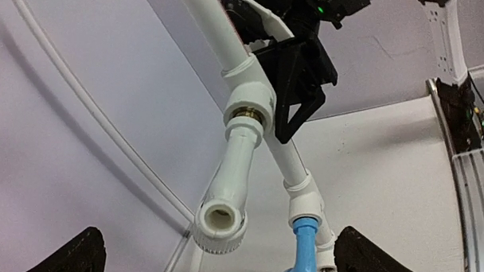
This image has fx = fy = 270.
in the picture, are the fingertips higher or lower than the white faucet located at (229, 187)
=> Lower.
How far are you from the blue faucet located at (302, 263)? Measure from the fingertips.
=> 18.1 cm.
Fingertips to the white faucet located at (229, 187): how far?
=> 4.4 cm.
